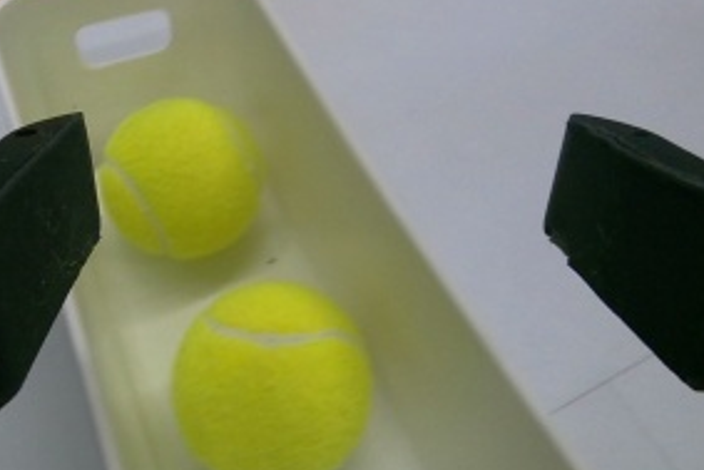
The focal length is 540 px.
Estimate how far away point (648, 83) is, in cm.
33.3
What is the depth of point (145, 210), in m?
0.208
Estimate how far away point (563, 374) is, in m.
0.228
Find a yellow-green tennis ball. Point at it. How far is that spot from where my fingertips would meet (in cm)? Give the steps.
Where the fingertips would meet: pixel (312, 165), depth ≈ 10.8 cm
Yellow-green tennis ball: pixel (272, 381), depth ≈ 16.6 cm
Ahead = object depth - fingertip depth = 16.6 - 10.8 = 5.8 cm
Right of the fingertips ≈ -1.0 cm
Down from the fingertips ≈ 6.4 cm
Distance = √(ahead² + right² + down²) = √(5.8² + (-1.0)² + 6.4²) = 8.7 cm
